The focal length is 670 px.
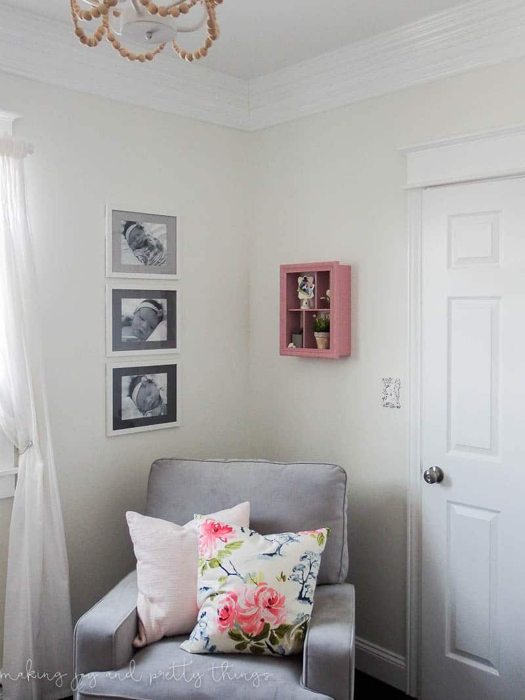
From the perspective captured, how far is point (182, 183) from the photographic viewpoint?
3061mm

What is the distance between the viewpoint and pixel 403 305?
2709 millimetres

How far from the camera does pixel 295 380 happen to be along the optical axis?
316 centimetres

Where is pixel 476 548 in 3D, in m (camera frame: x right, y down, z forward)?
(0.80, 0.74, 2.49)

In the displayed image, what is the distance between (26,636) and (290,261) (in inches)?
75.1

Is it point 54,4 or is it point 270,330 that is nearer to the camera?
point 54,4

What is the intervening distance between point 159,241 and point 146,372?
0.59 m

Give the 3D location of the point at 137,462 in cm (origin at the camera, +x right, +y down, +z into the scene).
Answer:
(-55, 50, 296)

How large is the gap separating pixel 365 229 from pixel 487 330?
0.70m

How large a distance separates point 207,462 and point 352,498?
0.69 meters

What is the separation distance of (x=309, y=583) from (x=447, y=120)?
1.76 meters

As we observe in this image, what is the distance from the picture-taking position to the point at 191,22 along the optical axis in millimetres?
2510

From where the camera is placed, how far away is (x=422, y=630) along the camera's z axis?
266 cm

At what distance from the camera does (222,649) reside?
2.11 m

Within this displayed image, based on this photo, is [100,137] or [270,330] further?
[270,330]

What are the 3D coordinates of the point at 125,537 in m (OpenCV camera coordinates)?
(-0.60, 0.82, 2.90)

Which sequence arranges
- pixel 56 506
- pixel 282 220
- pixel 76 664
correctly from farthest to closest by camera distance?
pixel 282 220
pixel 56 506
pixel 76 664

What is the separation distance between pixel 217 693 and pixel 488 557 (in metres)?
1.11

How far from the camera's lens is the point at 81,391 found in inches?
108

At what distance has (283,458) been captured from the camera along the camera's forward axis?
3230 millimetres

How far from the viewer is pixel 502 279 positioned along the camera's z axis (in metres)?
2.39

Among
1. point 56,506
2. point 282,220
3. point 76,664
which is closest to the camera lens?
point 76,664

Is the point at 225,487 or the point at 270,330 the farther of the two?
the point at 270,330
